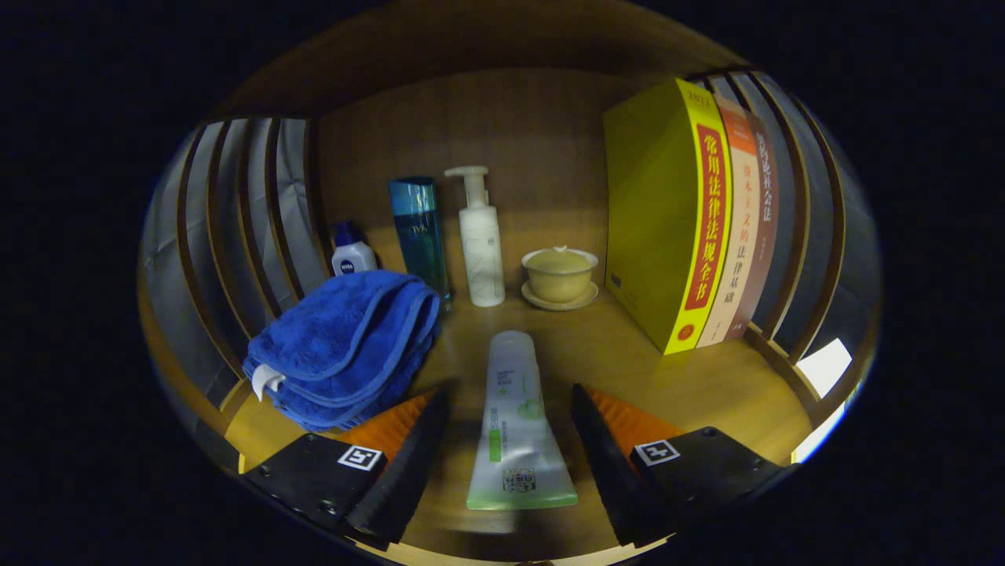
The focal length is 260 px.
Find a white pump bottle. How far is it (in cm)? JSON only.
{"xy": [480, 240], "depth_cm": 28.3}
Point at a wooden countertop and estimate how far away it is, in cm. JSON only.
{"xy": [628, 354], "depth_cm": 21.7}
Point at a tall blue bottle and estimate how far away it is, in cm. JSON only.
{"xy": [420, 232], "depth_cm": 26.7}
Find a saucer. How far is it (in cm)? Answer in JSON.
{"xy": [560, 305], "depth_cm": 29.7}
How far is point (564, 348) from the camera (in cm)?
23.7
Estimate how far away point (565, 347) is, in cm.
23.9
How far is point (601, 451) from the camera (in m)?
0.08
